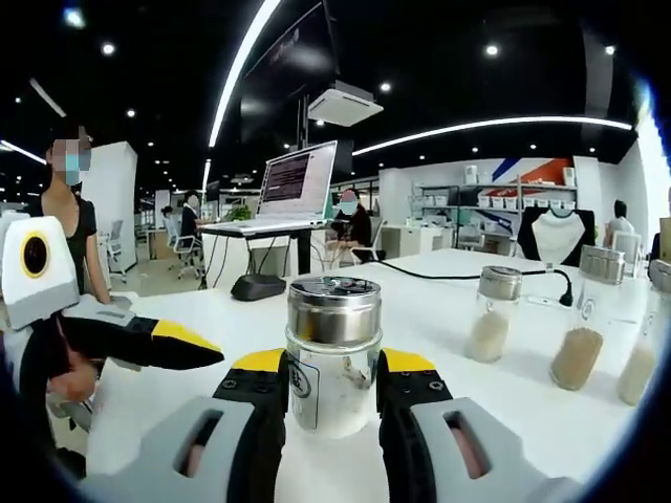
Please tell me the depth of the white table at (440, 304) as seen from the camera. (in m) 0.31
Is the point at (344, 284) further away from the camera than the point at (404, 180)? No
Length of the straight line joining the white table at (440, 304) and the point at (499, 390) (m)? 0.20
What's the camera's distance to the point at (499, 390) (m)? 0.11
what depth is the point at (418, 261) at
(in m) 0.67
